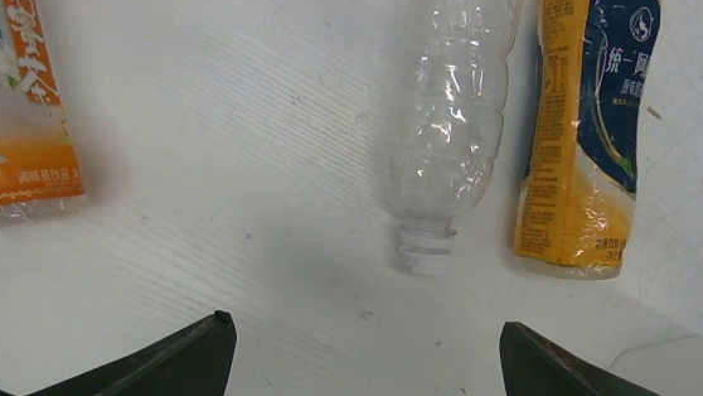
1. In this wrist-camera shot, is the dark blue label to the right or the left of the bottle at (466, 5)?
Right.
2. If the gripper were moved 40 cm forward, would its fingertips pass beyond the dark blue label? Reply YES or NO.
YES.
